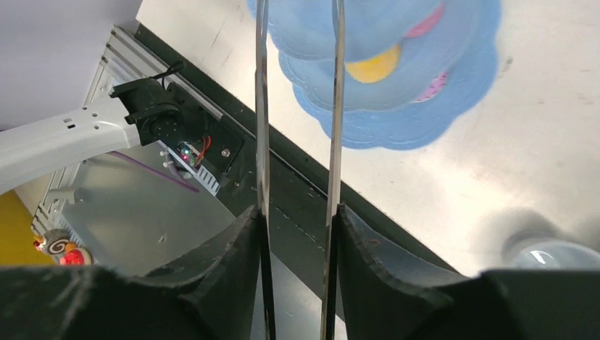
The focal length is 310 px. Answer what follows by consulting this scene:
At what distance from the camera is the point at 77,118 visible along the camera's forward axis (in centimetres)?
39.0

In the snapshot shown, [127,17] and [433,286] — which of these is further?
[127,17]

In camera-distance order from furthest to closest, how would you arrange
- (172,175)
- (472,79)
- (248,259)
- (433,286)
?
(172,175) > (472,79) > (248,259) > (433,286)

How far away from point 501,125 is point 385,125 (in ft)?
0.437

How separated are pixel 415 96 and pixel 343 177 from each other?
18.6 cm

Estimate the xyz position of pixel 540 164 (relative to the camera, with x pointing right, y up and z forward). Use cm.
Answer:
(27.2, 0.7, 35.0)

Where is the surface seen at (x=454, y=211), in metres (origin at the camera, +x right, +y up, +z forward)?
(0.194, -0.052, 0.389)

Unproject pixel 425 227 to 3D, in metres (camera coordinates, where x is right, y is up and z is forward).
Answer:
(0.162, -0.075, 0.404)

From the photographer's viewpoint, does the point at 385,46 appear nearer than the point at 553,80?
Yes

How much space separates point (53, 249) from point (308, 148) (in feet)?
2.209

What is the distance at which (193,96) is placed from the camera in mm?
564

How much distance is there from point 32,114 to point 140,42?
0.274m

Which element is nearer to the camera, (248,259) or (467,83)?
(248,259)

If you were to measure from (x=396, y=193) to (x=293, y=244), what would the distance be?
6.93 inches

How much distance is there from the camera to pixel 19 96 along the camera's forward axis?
1.987ft

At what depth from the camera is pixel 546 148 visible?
34.7cm

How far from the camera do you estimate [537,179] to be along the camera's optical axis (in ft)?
1.153

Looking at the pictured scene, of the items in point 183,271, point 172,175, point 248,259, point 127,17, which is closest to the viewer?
point 183,271

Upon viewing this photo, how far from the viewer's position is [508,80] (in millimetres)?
360

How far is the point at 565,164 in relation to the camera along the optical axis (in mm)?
340

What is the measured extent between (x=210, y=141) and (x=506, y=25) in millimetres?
450

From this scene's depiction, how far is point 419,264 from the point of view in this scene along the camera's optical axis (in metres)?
0.078

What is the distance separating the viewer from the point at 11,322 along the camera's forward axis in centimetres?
3.1
